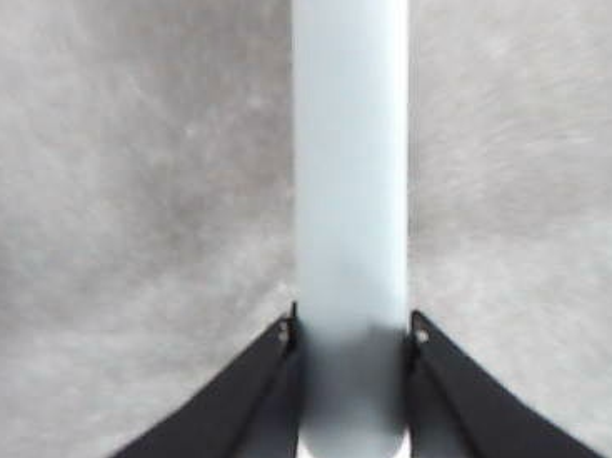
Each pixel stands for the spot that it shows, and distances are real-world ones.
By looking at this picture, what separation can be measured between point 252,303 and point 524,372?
8.7 centimetres

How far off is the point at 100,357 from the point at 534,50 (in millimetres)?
169

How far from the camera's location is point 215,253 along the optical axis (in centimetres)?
23.3

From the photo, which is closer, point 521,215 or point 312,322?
point 312,322

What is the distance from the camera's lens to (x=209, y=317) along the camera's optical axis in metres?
0.231

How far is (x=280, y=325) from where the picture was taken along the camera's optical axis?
12.6 centimetres

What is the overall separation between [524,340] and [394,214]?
13.9cm

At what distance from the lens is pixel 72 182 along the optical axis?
233 millimetres

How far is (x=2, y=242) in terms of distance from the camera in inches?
9.05

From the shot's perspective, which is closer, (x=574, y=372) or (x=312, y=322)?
(x=312, y=322)

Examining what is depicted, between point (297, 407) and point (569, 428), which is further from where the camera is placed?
point (569, 428)

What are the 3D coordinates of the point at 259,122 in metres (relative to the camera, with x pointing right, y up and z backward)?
(-0.015, 0.034, -0.239)

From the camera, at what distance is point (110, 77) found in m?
0.238

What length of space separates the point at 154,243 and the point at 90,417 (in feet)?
0.171

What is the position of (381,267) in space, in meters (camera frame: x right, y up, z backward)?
(0.011, -0.006, -0.115)

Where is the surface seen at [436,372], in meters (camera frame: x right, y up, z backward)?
(0.018, -0.020, -0.106)

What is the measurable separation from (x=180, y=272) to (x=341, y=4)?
0.453 feet

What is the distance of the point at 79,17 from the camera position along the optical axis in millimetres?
240

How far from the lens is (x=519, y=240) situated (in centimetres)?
24.0

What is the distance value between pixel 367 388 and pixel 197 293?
4.73 inches

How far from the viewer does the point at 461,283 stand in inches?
9.32
